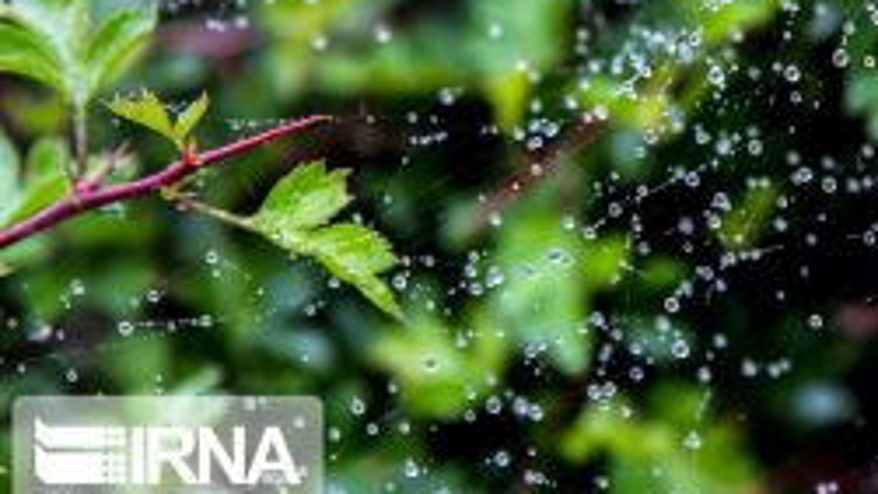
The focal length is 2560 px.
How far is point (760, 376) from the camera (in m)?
0.509
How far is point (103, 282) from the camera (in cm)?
53.5
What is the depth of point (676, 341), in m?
0.493
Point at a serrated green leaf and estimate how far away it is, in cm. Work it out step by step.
Position in the image: (320, 236)
Opposite edges: (271, 190), (400, 313)
Size in the image = √((400 − 271)² + (313 − 190)²) = 178 px
True size ≈ 3.1 cm
Depth = focal length × true size ÷ size in the image = 2560 × 3.1 ÷ 178 = 44.6 cm
